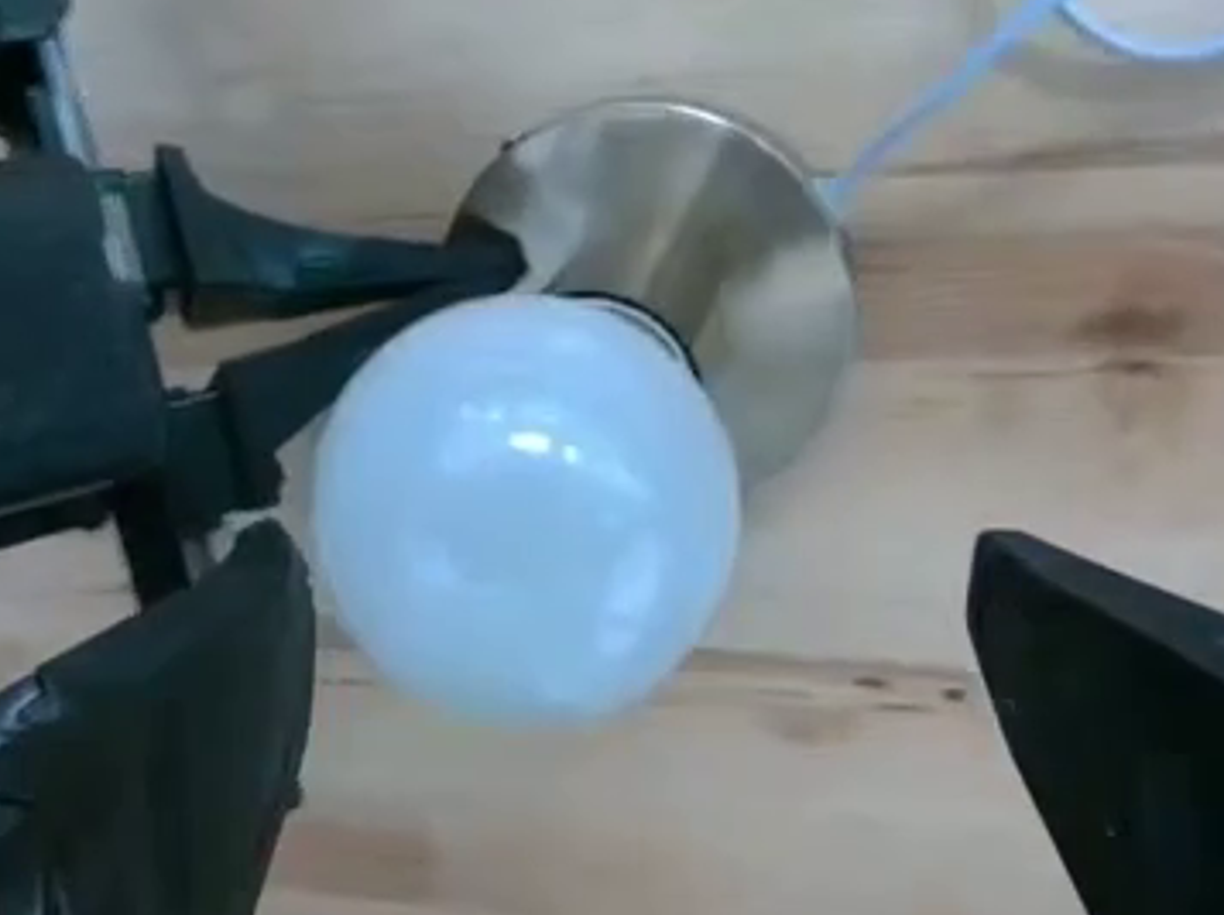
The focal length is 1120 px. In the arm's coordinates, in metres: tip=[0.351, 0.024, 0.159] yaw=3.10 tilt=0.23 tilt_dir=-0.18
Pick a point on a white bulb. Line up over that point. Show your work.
White bulb: pixel (522, 457)
Spot straight below the gripper: (690, 447)
Gap right in the picture ≈ -0.020 m
Gap up in the picture ≈ 0.000 m
Picture right, in the arm's axes = (cos(yaw), sin(yaw)) = (cos(3.10), sin(3.10)) = (-0.999, 0.042)
Picture up, in the arm's axes = (-sin(yaw), cos(yaw)) = (-0.042, -0.999)
Move = gap right × picture right + gap up × picture up = -0.020 × (-0.999, 0.042) + 0.000 × (-0.042, -0.999) = (0.020, -0.001) m
Goal = tip + move = (0.351, 0.024) + (0.020, -0.001) = (0.371, 0.023) m
Length of the move = √(0.020² + (-0.001)²) = 0.02002 m
Already lined up (within 0.02 m)? 0.02002 ≥ 0.02, so no
